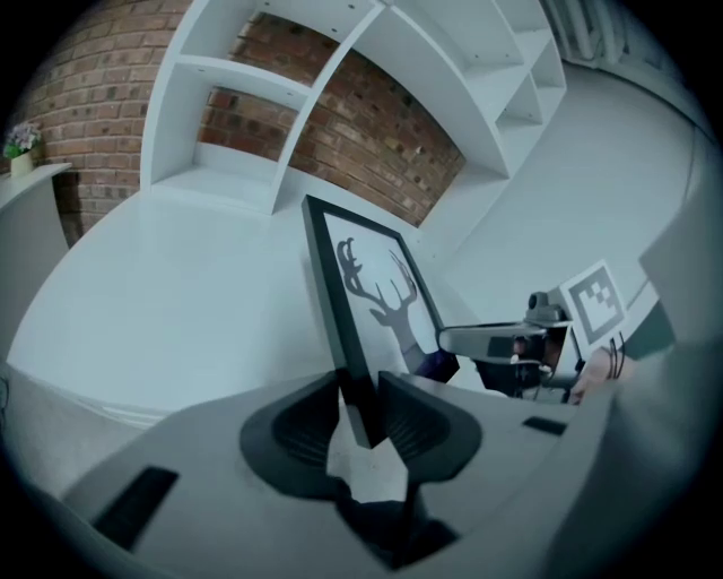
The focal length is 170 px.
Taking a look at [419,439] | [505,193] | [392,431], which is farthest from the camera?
[505,193]

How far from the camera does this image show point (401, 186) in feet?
2.347

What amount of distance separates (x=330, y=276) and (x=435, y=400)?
10.3 cm

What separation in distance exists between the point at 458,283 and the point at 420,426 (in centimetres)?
70.9

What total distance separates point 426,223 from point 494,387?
32.32 inches

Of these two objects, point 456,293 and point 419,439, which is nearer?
point 419,439

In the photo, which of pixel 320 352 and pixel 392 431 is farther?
pixel 320 352

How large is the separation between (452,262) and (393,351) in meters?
0.683

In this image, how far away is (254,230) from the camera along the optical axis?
262 mm

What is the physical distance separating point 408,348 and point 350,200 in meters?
0.606

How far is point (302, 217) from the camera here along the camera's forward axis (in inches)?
15.53

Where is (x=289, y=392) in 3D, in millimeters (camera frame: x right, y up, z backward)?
(-34, -50, -72)

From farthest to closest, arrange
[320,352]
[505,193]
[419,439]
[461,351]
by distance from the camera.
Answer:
1. [505,193]
2. [320,352]
3. [461,351]
4. [419,439]

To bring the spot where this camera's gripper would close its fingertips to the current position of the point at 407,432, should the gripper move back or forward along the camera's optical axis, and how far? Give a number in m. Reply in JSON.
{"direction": "back", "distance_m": 0.034}

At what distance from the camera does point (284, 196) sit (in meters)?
0.444

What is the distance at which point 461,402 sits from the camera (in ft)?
0.202

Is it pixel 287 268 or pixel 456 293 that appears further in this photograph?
pixel 456 293

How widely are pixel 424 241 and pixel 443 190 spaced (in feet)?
1.095

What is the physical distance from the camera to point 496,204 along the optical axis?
0.531 metres

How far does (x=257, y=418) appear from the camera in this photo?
0.161ft

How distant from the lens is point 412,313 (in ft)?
0.554

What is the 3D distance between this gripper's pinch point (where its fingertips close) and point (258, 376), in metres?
0.099

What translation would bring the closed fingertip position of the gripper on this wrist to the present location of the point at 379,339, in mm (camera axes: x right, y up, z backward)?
(7, 13, -24)

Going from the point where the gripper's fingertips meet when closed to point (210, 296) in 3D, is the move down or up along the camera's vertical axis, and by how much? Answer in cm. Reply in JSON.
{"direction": "up", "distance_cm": 4.6}

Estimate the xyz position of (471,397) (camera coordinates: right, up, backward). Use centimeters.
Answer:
(5.2, -5.0, -6.3)

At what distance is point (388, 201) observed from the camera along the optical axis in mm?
755

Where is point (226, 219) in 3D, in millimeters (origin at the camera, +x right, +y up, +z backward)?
(-232, 121, -240)
